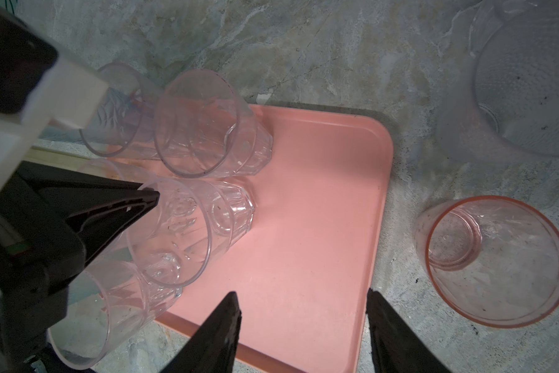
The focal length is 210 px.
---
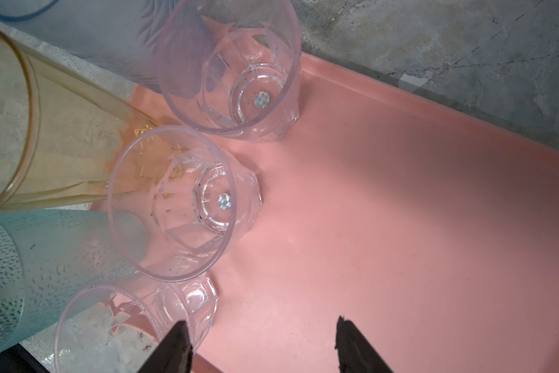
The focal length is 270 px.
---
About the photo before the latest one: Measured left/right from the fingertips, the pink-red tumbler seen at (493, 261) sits one hundred sixty-five millimetres to the right.
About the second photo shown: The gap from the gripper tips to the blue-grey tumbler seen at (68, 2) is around one hundred fifty-eight millimetres.
